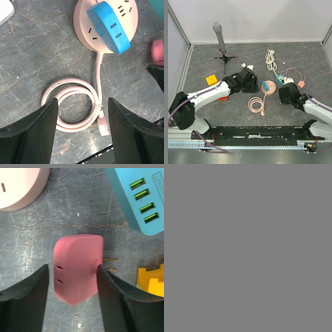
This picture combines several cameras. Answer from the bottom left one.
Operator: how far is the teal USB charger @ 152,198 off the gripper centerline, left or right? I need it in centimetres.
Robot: Right 6.8 centimetres.
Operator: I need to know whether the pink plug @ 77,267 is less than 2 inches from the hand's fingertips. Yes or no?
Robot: Yes.
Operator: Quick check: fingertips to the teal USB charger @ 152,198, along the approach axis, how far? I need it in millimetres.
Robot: 31 millimetres.
